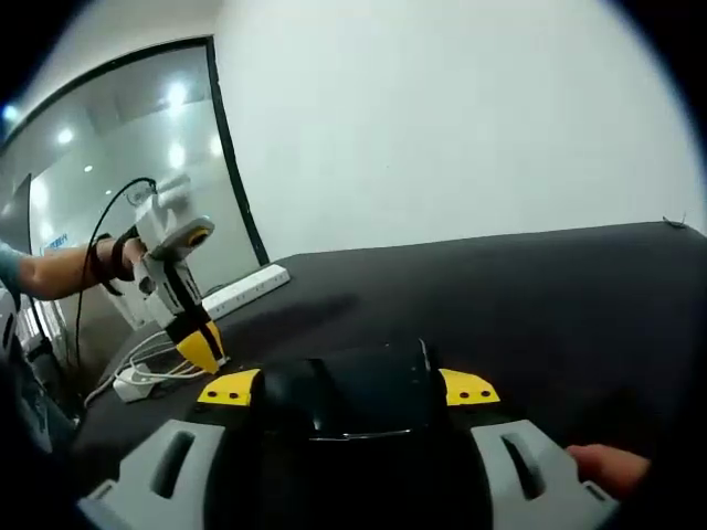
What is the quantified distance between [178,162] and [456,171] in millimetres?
1170

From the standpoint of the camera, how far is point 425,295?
0.22 metres

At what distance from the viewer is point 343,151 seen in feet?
1.58

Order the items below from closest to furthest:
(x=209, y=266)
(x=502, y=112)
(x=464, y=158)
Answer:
(x=502, y=112), (x=464, y=158), (x=209, y=266)

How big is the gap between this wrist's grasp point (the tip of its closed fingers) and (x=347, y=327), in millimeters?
86

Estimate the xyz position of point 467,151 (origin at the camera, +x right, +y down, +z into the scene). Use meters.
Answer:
(0.178, -0.174, 0.296)

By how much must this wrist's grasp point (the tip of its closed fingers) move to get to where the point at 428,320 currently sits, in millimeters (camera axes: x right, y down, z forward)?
(49, -11, 47)

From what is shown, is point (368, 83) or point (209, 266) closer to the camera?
point (368, 83)

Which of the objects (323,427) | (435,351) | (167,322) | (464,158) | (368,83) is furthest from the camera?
(368,83)

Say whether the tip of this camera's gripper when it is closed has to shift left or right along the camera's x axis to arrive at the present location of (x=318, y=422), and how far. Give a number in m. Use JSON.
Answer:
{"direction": "left", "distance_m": 0.024}

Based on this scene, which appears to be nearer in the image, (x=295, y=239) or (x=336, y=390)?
(x=336, y=390)

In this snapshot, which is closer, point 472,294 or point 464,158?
point 472,294

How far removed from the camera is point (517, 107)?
20.4cm

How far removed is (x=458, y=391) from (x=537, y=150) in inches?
12.88

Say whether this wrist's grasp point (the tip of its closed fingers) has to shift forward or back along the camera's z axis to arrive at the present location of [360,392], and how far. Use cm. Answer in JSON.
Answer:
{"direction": "back", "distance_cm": 4.0}

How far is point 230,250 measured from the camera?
1030 mm

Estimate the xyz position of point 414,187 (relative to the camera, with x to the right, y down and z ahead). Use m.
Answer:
(0.114, -0.142, 0.397)

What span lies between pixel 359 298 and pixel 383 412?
0.20 meters

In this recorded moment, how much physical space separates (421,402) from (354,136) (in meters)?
0.49

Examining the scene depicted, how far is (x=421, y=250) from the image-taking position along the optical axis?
14.77 inches

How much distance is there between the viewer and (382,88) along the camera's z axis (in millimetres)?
340

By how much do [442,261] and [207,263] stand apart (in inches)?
40.77

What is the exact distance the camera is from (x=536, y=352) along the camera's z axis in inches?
3.67

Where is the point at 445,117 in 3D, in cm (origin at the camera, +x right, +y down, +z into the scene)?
(14.8, -23.2, 29.3)

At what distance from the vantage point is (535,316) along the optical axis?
0.394 ft

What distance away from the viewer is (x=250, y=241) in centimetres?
109.4

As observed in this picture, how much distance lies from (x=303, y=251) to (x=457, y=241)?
0.57 metres
